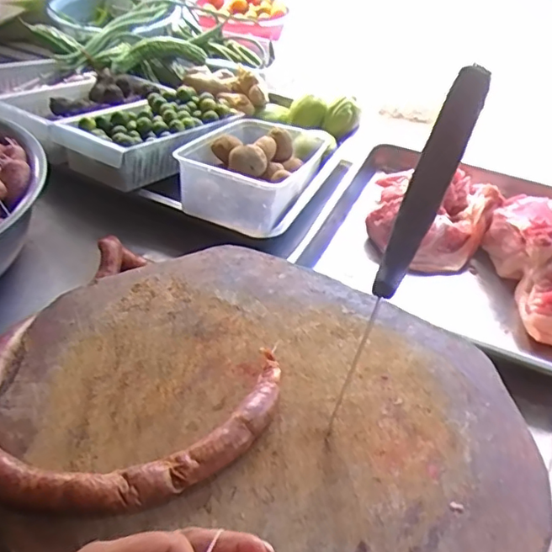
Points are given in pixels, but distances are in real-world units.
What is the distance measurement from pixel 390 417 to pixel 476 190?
0.455m

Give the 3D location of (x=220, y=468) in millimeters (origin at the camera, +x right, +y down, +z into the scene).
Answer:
(-43, 149, 435)

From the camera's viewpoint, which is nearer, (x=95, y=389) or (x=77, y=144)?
(x=95, y=389)

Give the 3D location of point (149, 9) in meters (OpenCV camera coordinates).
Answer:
(-0.268, -0.564, 1.188)

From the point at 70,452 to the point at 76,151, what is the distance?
1.532 ft

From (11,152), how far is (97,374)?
35.5 centimetres

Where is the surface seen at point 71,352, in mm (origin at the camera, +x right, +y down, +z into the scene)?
(-192, 72, 524)

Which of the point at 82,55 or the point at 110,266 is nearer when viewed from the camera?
the point at 110,266

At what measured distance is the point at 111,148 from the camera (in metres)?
0.774

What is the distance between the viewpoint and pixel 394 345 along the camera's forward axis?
21.79 inches

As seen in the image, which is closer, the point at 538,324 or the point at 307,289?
the point at 307,289

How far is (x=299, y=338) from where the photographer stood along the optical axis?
0.557 metres

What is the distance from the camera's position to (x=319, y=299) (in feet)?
1.945

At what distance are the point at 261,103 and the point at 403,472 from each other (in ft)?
2.268

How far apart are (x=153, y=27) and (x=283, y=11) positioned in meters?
0.314

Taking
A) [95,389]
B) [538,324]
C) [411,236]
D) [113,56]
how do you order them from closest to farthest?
[411,236] → [95,389] → [538,324] → [113,56]

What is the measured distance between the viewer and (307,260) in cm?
73.8

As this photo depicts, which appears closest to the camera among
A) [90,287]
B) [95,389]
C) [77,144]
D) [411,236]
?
[411,236]

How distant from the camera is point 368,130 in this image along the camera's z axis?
3.140 feet

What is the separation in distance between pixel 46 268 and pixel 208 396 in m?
0.401

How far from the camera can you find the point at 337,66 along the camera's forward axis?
133.7 centimetres

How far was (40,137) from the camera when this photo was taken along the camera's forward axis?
772 mm

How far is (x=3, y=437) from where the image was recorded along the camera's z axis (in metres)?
0.456
